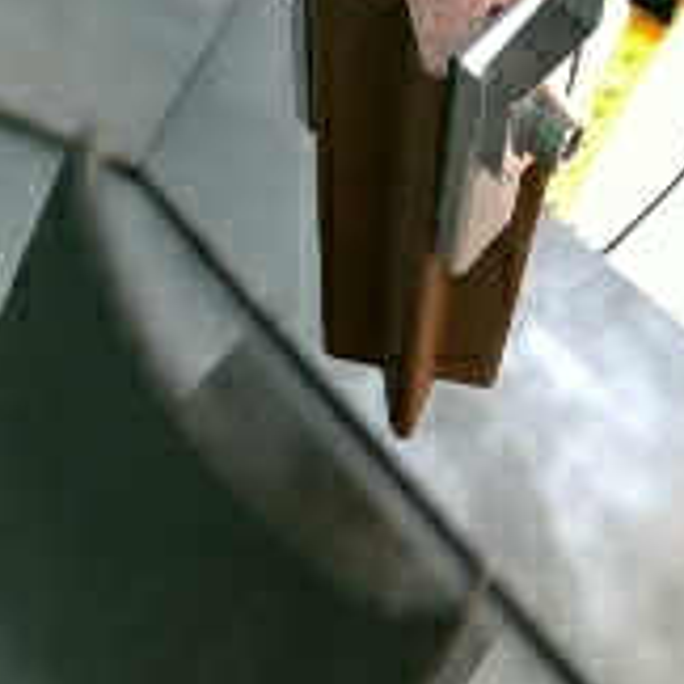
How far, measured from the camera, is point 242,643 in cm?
12.7

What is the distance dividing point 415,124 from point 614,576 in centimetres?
27.2

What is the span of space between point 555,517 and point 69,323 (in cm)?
26.9

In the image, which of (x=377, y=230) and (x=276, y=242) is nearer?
(x=377, y=230)

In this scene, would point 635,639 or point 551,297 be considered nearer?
point 635,639

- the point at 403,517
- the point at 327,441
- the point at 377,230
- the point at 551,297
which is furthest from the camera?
the point at 551,297

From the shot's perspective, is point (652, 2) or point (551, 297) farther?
point (652, 2)

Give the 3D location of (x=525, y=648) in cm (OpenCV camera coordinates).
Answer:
(8.7, 10.8, 31.5)

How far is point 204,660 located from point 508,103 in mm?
96

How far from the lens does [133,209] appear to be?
0.414 m

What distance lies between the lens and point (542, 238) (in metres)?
0.444

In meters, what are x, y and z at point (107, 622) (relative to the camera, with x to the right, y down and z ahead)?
(-0.050, 0.045, 0.143)

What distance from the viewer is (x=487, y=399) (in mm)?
377

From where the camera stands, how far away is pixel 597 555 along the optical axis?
1.106 feet

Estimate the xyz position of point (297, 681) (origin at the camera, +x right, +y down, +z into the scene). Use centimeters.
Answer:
(-0.8, 4.6, 12.2)

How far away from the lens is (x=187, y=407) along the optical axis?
5.38 inches

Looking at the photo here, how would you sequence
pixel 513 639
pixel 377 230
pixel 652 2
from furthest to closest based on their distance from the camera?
pixel 652 2, pixel 513 639, pixel 377 230

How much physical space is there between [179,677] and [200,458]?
0.033m

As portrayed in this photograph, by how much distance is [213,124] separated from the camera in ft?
1.558

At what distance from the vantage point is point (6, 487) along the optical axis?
0.525ft

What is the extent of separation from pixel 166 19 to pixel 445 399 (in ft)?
0.964

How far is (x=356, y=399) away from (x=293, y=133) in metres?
0.177

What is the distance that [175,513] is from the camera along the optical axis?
136 mm
